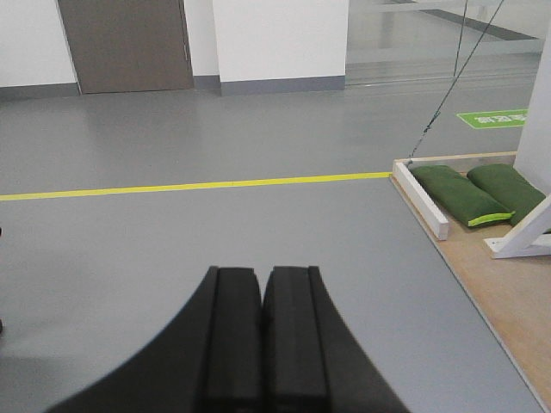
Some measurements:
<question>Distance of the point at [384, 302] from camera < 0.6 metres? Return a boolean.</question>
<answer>false</answer>
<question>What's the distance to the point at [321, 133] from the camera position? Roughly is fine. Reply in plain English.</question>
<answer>From the lens, the point at [321, 133] is about 2.5 metres away.</answer>
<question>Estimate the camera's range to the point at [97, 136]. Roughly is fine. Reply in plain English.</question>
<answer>Seen from the camera, the point at [97, 136] lies at a depth of 2.7 metres.</answer>
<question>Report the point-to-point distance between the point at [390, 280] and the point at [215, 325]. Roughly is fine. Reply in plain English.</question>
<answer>From the point at [390, 280] to the point at [215, 325] it is 1.4 metres.</answer>
